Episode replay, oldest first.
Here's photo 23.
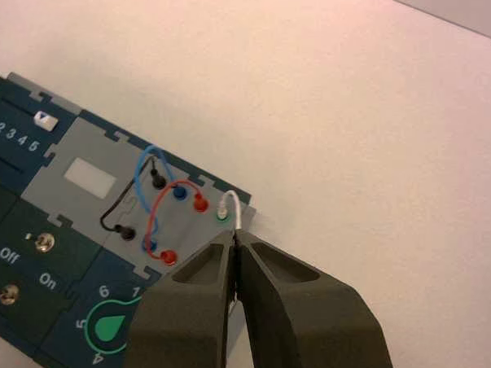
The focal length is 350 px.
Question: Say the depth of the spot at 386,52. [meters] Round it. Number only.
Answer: 0.48

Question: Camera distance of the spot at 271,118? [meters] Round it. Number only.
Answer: 0.44

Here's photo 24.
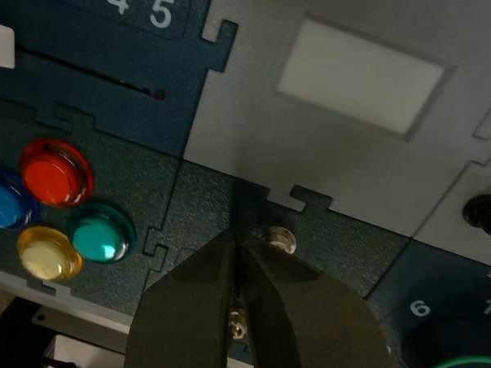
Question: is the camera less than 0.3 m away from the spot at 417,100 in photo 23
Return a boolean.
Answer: false

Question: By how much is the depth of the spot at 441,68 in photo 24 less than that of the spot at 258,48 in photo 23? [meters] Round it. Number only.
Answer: 0.35

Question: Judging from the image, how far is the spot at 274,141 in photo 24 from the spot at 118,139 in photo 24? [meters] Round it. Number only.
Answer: 0.06

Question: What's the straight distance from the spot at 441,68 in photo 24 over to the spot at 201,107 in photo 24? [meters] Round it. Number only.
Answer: 0.08

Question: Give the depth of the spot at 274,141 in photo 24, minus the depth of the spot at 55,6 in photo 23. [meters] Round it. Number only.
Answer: -0.34

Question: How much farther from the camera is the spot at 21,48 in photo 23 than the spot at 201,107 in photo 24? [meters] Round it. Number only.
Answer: 0.33

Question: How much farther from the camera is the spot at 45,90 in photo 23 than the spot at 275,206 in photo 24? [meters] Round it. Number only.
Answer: 0.20

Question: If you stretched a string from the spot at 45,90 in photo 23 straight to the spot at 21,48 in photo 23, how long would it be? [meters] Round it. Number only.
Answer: 0.17

